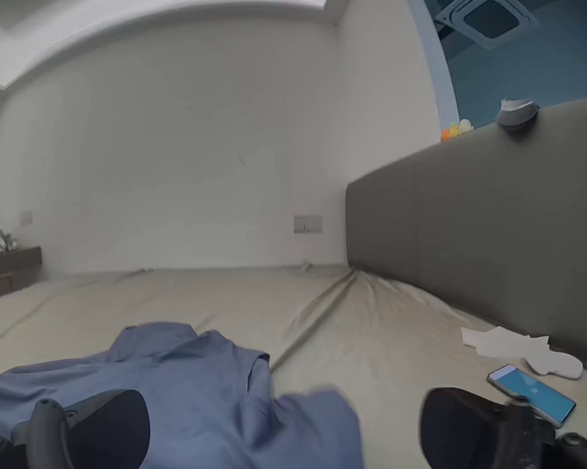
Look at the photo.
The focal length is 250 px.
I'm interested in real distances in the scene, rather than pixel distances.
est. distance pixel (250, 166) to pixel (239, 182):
0.4 ft.
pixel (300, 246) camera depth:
4.9 ft.
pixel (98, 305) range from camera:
2.1 ft.
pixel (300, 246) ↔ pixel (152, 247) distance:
3.0 ft.
